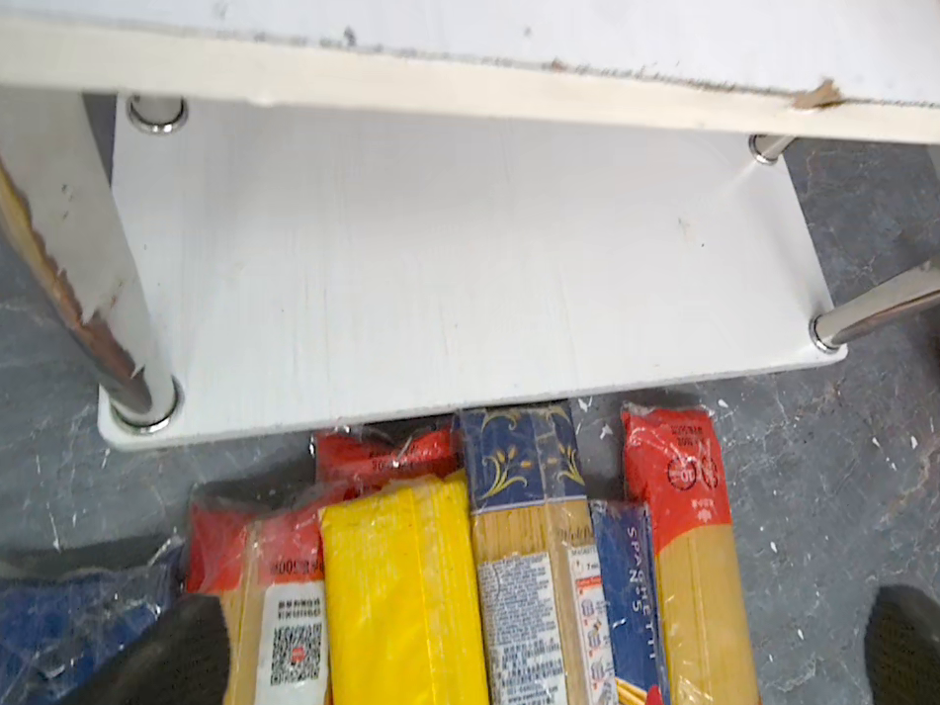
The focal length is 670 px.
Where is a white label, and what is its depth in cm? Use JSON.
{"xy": [515, 583], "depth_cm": 35.6}
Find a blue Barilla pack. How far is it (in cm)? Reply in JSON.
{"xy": [621, 521], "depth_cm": 41.7}
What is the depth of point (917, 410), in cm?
62.3
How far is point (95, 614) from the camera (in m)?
0.318
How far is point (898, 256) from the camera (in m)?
0.703
